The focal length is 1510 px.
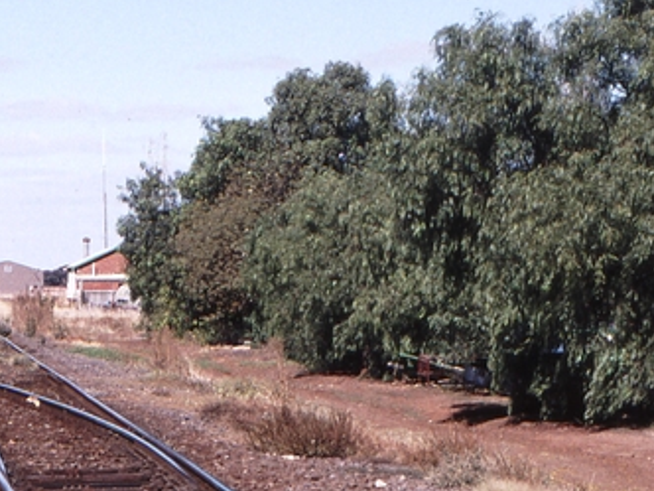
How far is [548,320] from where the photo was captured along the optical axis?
24901 mm

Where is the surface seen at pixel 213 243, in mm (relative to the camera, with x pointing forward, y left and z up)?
(60586, 4467, 74)

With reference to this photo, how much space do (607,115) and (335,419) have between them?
853cm

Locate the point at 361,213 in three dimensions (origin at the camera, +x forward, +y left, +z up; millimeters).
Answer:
(36604, -843, 764)

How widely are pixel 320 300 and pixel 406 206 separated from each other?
1547 cm

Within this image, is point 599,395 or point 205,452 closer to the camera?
point 205,452

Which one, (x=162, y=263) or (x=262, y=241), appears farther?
(x=162, y=263)

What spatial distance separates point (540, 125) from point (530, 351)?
13.2ft

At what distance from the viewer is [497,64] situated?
26.0 m

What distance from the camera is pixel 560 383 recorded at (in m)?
26.5

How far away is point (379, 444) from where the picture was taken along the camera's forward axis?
2048cm

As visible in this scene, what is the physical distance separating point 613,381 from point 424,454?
296 inches

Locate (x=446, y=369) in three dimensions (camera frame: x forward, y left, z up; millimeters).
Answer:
(38960, -3092, -3223)

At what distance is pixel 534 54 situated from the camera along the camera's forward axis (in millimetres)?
26423

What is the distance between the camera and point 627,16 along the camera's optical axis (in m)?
26.6

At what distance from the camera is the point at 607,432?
24.9 metres

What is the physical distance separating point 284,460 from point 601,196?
304 inches

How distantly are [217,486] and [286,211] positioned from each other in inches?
1292

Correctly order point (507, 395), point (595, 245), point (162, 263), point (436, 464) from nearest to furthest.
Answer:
point (436, 464) < point (595, 245) < point (507, 395) < point (162, 263)

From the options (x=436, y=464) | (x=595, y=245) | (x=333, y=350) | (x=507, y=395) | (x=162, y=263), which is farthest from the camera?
(x=162, y=263)

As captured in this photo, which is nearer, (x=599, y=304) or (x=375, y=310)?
(x=599, y=304)

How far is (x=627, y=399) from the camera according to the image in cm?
2495

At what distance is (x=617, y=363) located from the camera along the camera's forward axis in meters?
24.9
